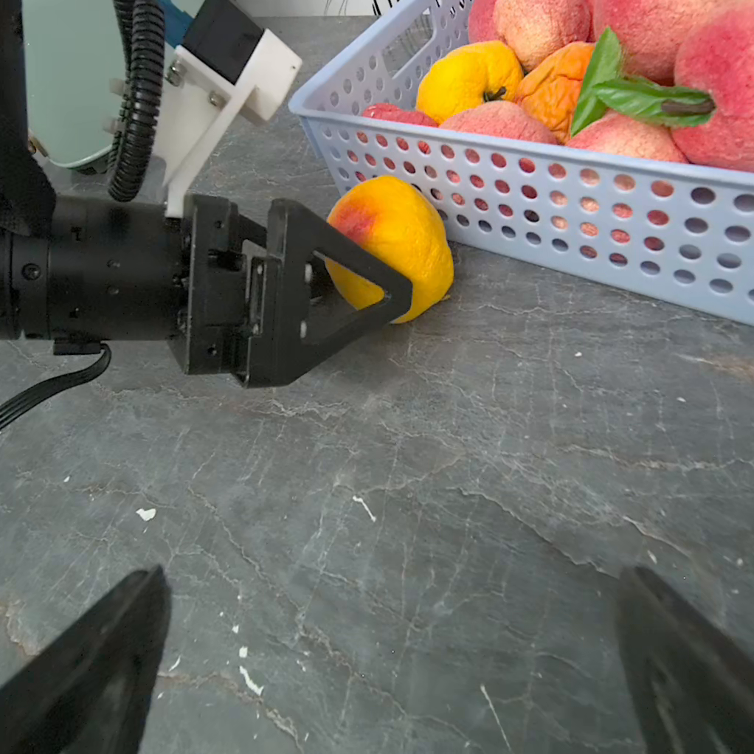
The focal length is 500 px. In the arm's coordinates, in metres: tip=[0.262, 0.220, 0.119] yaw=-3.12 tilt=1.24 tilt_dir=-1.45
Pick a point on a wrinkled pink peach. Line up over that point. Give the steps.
Wrinkled pink peach: at (541, 11)
Where the gripper would land: (483, 691)
Offset right in the image ≈ 0.088 m
Offset up in the image ≈ 0.312 m
Image right, in the arm's axes = (cos(yaw), sin(yaw)) = (cos(-3.12), sin(-3.12)) = (-1.000, -0.022)
Image up, in the arm's axes = (-sin(yaw), cos(yaw)) = (0.022, -1.000)
Move = offset right * image right + offset up * image up = 0.088 * (-1.000, -0.022) + 0.312 * (0.022, -1.000) = (-0.081, -0.314) m
Target = tip + move = (0.262, 0.220) + (-0.081, -0.314) = (0.181, -0.094) m
Distance to move = sqrt((-0.081)^2 + (-0.314)^2) = 0.324 m
Lined up before the move (within 0.02 m)? 0.324 >= 0.02, so no
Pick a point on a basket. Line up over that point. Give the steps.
Basket: at (723, 242)
Where the gripper would land: (483, 691)
Offset right in the image ≈ 0.123 m
Offset up in the image ≈ 0.130 m
Image right, in the arm's axes = (cos(yaw), sin(yaw)) = (cos(-3.12), sin(-3.12)) = (-1.000, -0.022)
Image up, in the arm's axes = (-sin(yaw), cos(yaw)) = (0.022, -1.000)
Move = offset right * image right + offset up * image up = 0.123 * (-1.000, -0.022) + 0.130 * (0.022, -1.000) = (-0.120, -0.133) m
Target = tip + move = (0.262, 0.220) + (-0.120, -0.133) = (0.142, 0.087) m
Distance to move = sqrt((-0.120)^2 + (-0.133)^2) = 0.179 m
Lined up before the move (within 0.02 m)? 0.179 >= 0.02, so no
